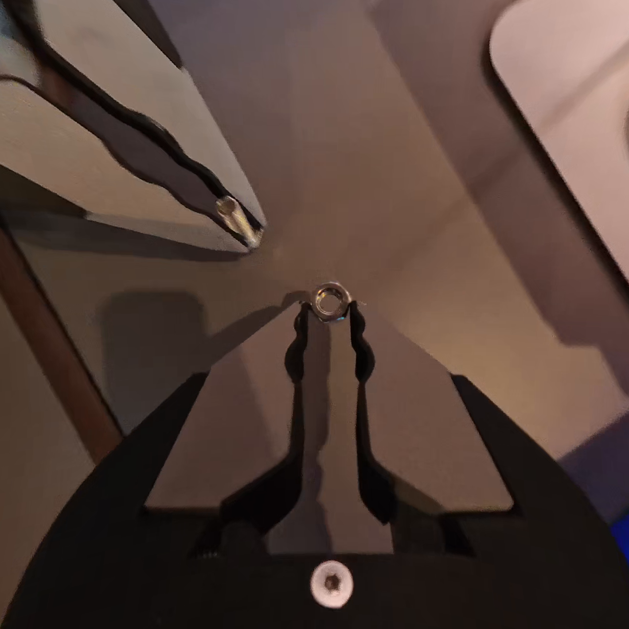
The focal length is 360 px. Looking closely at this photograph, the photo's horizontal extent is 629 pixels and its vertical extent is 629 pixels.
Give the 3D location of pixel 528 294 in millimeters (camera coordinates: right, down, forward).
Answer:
(116, -9, 188)

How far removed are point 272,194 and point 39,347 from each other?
14.9 cm

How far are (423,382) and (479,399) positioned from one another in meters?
0.014

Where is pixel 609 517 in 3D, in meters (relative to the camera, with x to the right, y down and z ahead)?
(0.154, 0.106, 0.170)

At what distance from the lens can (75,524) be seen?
60mm

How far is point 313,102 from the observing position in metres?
0.208

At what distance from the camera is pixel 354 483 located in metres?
0.179

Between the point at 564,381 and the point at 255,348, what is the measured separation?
170mm

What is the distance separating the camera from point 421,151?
201 mm

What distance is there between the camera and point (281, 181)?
0.203m

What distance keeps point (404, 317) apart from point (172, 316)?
125 mm

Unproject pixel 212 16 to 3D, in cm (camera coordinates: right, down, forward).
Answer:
(-5.6, -16.6, 21.8)

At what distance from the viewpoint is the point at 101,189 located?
0.439 ft

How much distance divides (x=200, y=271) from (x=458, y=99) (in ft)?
0.564

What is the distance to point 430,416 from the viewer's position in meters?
0.079

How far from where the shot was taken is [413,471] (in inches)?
2.62

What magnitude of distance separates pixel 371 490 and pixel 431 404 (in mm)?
25

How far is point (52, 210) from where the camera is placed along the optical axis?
12.9 cm
